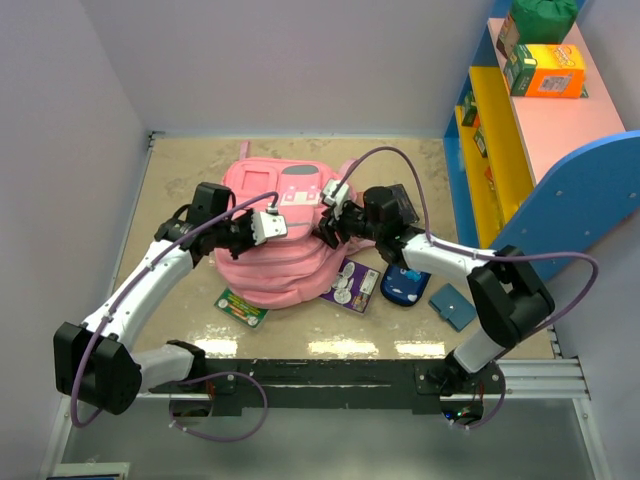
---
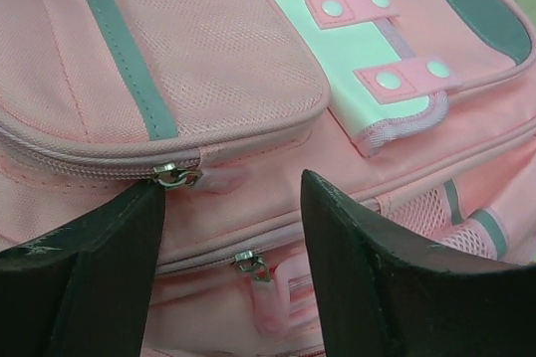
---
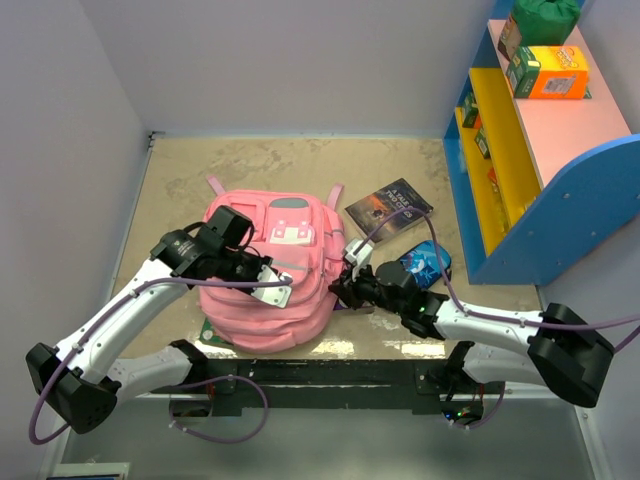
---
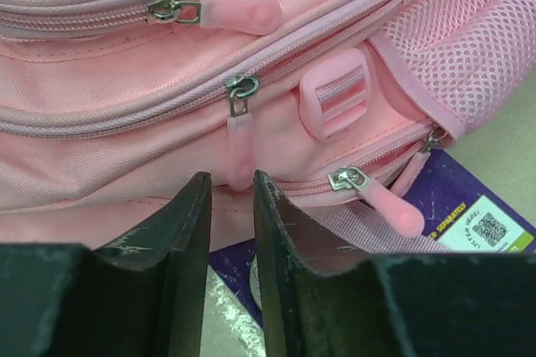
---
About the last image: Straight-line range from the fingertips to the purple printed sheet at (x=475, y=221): 135 millimetres.
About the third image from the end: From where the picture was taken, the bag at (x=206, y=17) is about 168 millimetres away.
